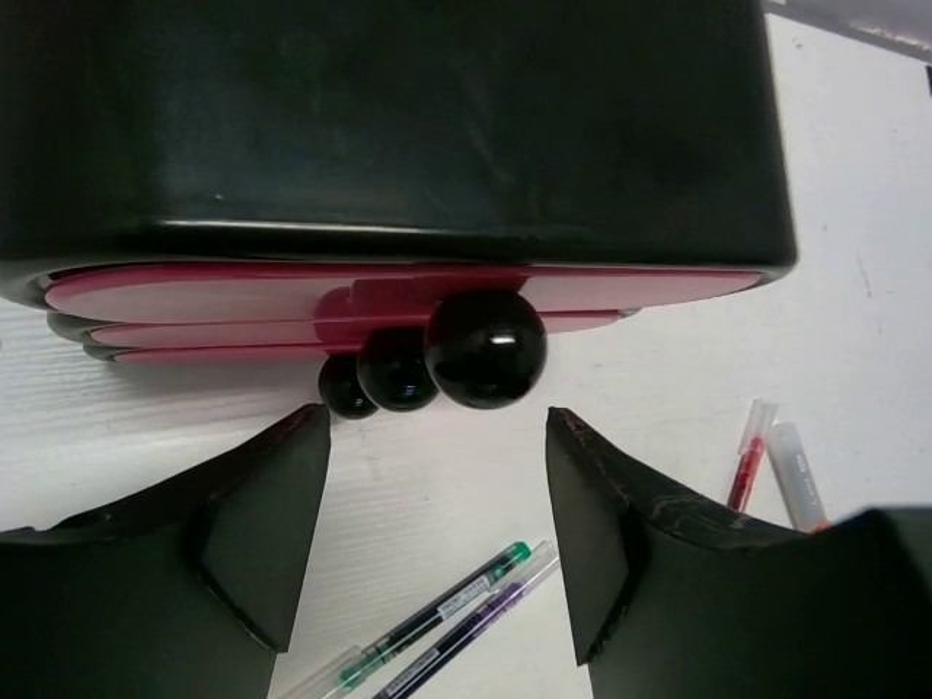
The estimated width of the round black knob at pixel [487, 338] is 2.9 cm.
